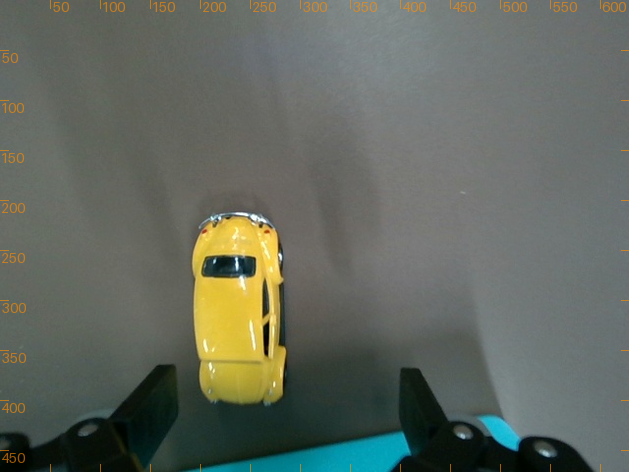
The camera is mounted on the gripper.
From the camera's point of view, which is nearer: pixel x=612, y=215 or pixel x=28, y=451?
Pixel x=28, y=451

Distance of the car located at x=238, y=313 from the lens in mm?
187 millimetres

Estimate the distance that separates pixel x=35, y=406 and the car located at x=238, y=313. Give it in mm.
158 millimetres

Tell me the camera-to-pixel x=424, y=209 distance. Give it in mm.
208 millimetres

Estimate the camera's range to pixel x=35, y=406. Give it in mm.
234 millimetres

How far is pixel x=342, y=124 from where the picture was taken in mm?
202 millimetres

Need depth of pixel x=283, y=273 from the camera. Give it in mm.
217 millimetres

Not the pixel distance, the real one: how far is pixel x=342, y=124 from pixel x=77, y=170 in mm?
149 millimetres

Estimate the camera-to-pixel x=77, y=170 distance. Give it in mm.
209 millimetres

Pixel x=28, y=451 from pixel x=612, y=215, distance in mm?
271 millimetres

